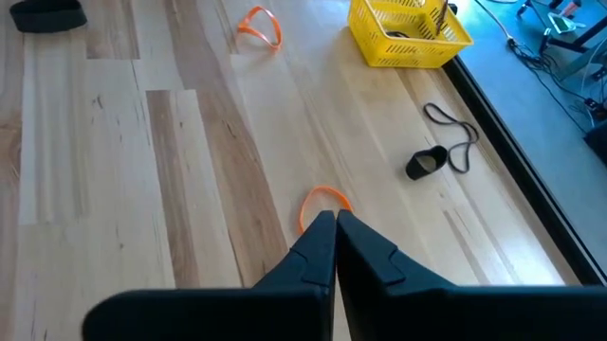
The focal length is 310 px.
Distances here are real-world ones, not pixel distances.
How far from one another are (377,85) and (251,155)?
0.658 ft

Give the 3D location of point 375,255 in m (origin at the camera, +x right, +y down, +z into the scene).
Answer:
(0.015, 0.020, 0.071)

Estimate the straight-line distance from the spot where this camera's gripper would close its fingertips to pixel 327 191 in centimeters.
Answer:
18.5

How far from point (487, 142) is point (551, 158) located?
205.0cm

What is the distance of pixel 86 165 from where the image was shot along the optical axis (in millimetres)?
234

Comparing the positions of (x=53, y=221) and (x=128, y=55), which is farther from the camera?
(x=128, y=55)

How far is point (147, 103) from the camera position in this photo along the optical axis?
27.7 centimetres

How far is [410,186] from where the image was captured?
331mm

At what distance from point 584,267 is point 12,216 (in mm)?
533

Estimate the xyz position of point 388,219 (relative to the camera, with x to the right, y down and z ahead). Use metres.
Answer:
(0.077, 0.048, 0.302)

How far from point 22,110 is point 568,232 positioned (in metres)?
0.55

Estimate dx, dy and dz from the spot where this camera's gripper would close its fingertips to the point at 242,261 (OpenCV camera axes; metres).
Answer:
(-0.063, 0.053, 0.129)

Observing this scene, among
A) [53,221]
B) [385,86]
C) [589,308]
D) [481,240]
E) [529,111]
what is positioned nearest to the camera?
[589,308]

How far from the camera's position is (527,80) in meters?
2.38

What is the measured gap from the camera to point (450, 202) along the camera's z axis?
339 millimetres

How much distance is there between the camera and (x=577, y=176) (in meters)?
1.98

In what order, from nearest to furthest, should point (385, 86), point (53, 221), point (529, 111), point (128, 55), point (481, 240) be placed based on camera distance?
point (53, 221), point (128, 55), point (481, 240), point (385, 86), point (529, 111)

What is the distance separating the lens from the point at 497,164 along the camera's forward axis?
1.303 feet

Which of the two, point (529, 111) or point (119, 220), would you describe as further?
point (529, 111)

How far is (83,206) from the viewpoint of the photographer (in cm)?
22.0

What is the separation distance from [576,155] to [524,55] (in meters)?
0.96

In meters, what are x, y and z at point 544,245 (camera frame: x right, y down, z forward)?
(0.274, 0.088, 0.355)

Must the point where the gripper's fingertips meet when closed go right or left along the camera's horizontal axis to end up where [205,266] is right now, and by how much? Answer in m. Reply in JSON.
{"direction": "left", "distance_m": 0.088}

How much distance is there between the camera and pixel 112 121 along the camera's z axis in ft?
0.84

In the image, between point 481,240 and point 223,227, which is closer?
point 223,227

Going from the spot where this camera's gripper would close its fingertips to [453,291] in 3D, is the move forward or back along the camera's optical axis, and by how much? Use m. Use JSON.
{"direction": "back", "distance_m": 0.073}

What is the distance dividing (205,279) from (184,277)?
0.01 metres
